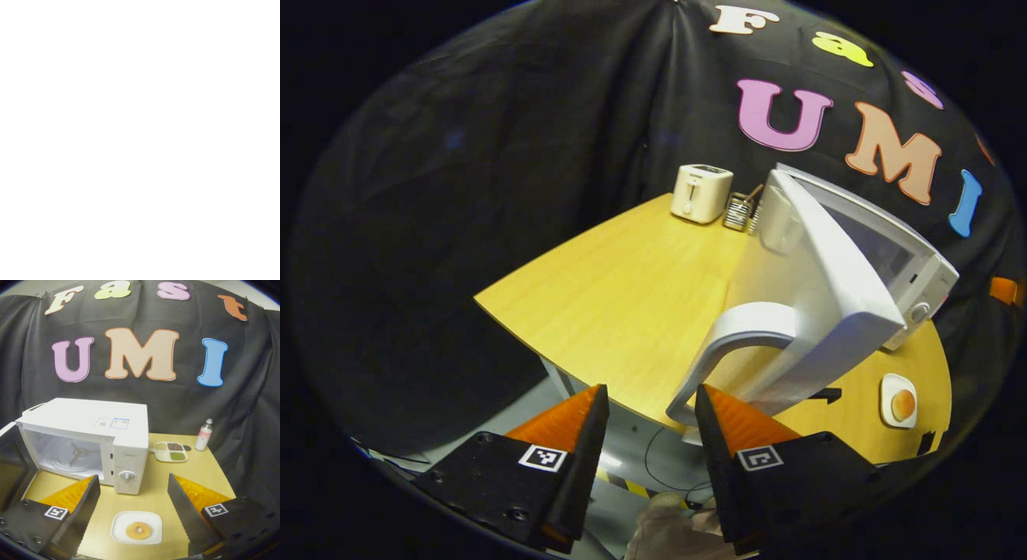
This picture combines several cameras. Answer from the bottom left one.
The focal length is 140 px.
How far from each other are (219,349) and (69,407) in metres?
0.77

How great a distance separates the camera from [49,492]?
33.3 centimetres

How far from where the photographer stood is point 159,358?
57.7 cm

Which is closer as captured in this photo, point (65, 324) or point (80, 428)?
point (80, 428)

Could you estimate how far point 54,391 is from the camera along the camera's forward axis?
65.7 cm

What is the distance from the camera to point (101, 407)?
1.559ft

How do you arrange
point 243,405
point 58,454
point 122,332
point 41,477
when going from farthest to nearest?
point 243,405 → point 122,332 → point 58,454 → point 41,477

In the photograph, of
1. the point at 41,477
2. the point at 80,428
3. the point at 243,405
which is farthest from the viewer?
the point at 243,405

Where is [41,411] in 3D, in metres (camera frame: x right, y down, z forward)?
(-0.351, -0.035, 0.398)

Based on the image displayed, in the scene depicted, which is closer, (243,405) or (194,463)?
(194,463)

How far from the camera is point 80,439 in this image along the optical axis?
0.32m

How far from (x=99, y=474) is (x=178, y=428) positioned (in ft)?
1.70

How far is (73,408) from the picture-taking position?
44.9 cm

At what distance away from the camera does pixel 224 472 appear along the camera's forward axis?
843mm

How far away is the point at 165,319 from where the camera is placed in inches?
18.66

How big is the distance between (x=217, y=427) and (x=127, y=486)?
0.66 meters

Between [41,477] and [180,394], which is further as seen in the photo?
[180,394]

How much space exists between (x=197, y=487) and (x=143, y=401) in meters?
0.62

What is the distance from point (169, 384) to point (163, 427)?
27.9cm

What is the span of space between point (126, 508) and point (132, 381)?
1.996ft

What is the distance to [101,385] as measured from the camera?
66.1 cm

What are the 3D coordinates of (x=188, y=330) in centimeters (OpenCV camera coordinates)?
(24.3, -48.8, 49.0)

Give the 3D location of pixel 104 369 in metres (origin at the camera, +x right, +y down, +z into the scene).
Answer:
(-0.178, -0.288, 0.619)
